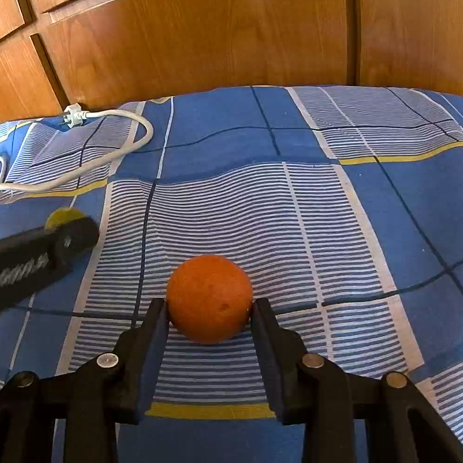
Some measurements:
To pick up the orange, how wide is it across?
A. 13.5 cm
B. 5.5 cm
C. 8.7 cm
D. 3.5 cm
D
What's the distance from my viewpoint to the orange?
A. 21.8 cm
B. 5.7 cm
C. 42.7 cm
D. 11.1 cm
D
